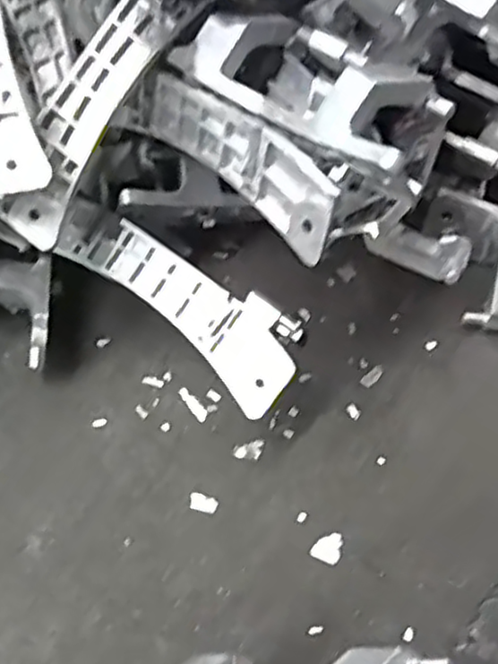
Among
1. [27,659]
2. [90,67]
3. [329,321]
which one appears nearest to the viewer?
[27,659]

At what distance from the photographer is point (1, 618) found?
28.1 cm

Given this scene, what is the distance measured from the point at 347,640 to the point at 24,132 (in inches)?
9.40

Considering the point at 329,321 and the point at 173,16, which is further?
the point at 329,321

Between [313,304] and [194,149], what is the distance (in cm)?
9.7

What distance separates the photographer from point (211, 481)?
1.028ft

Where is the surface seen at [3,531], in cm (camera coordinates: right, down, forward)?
(-11.2, 9.1, 30.1)

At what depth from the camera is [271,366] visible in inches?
11.92

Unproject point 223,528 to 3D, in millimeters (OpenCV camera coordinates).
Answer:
(-11, 89, 302)

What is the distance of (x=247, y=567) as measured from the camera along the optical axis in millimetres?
292

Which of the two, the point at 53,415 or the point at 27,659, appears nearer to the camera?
the point at 27,659

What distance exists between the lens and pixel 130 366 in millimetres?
343

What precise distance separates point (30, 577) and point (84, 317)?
0.13 meters

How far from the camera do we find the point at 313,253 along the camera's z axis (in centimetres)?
28.2

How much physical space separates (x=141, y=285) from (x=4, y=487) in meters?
0.11

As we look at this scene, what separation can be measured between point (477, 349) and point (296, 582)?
149 millimetres

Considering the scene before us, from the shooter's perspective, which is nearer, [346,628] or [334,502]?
[346,628]

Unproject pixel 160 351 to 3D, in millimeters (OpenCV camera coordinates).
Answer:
(-44, 11, 347)

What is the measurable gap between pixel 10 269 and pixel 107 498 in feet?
0.39

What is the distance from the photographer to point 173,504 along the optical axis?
1.008 feet

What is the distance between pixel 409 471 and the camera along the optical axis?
0.32 m

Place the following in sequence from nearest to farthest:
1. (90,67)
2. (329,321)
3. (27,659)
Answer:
1. (27,659)
2. (90,67)
3. (329,321)

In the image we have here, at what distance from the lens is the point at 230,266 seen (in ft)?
1.23
